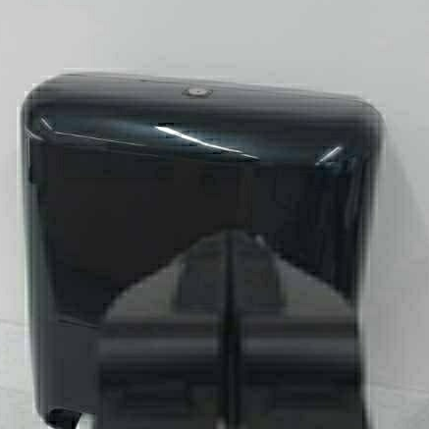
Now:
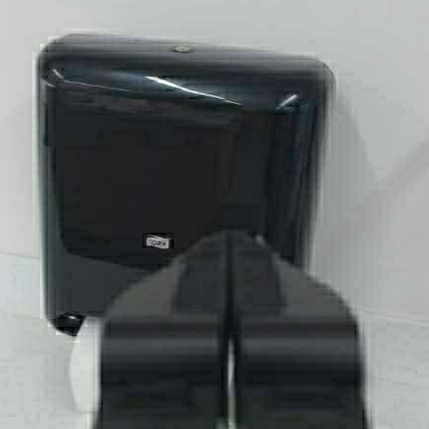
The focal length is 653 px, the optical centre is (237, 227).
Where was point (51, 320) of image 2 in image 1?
[43, 415]
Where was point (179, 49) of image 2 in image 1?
[194, 92]
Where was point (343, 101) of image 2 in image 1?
[390, 147]
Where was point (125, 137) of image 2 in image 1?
[128, 201]
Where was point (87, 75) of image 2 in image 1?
[82, 124]
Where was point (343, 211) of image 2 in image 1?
[390, 275]
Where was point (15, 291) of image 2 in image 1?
[7, 363]
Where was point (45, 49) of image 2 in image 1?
[29, 96]
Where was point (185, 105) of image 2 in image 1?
[201, 161]
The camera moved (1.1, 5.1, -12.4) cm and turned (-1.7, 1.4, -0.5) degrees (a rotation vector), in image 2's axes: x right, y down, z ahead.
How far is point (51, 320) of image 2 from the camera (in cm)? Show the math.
In image 1: (43, 415)
Lens distortion: small
Without the rotation = (43, 415) rotated by (1.7, -1.4, 0.5) degrees = (26, 394)
Shift in y = 394 - 320 = 74 px
Pixels from centre = 394 - 227 = 167 px
Depth = (focal length * move down - pixels from centre * move ahead) / shift = (653 * 5.1 - 167 * (-12.4)) / 74 = (3330.3 - (-2070.8)) / 74 = 5401.1 / 74 = 73.0 cm
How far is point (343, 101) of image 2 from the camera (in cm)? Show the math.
In image 1: (390, 147)
Lens distortion: small
Without the rotation = (390, 147) rotated by (1.7, -1.4, 0.5) degrees = (375, 129)
Shift in x = 375 - 343 = 32 px
Pixels from centre = 375 - 237 = 138 px
Depth = (focal length * move right - pixels from centre * move ahead) / shift = (653 * 1.1 - 138 * (-12.4)) / 32 = (718.3 - (-1711.2)) / 32 = 2429.5 / 32 = 75.9 cm
